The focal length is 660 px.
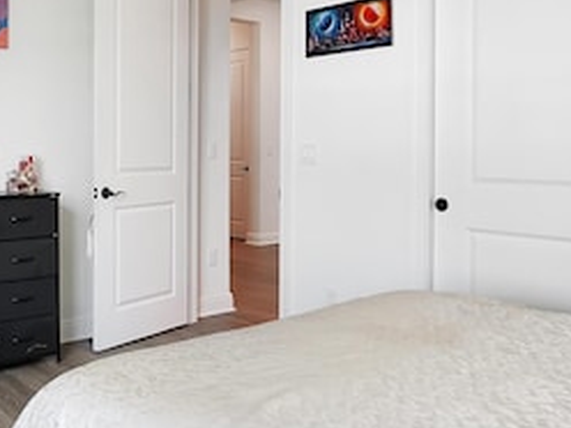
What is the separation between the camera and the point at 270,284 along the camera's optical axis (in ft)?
17.9

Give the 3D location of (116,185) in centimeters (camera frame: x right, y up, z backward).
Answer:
(-95, 17, -365)

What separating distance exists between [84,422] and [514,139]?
78.1 inches

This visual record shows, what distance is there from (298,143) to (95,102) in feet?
3.69

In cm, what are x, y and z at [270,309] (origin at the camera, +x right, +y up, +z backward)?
(-12, -64, -469)

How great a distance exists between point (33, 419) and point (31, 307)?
87.4 inches

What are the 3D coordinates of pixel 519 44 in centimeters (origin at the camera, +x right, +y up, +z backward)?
(90, 67, -258)

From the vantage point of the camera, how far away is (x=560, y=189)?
8.24ft

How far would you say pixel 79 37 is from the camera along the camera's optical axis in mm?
3867

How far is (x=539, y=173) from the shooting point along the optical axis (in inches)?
101

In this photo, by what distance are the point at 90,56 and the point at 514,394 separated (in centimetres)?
335

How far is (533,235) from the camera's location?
8.53 ft

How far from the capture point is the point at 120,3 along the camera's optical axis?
141 inches

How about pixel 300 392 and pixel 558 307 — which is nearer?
pixel 300 392

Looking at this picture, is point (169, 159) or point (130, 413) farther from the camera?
point (169, 159)

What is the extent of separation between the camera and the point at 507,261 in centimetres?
268

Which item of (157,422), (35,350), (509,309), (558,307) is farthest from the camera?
(35,350)

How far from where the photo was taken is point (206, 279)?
14.7ft

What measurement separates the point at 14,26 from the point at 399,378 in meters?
3.17

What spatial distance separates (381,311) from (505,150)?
3.53ft

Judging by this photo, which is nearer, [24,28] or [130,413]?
[130,413]

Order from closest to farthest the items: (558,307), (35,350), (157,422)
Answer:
1. (157,422)
2. (558,307)
3. (35,350)

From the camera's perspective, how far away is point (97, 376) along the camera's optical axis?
1365 millimetres
